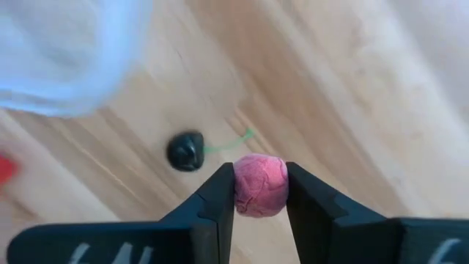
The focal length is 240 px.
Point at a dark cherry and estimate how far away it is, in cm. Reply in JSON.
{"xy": [185, 149], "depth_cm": 14.7}
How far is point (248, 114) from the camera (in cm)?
15.6
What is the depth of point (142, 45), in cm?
14.7
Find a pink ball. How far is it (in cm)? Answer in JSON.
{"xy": [261, 174], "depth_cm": 9.1}
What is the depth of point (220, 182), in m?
0.082
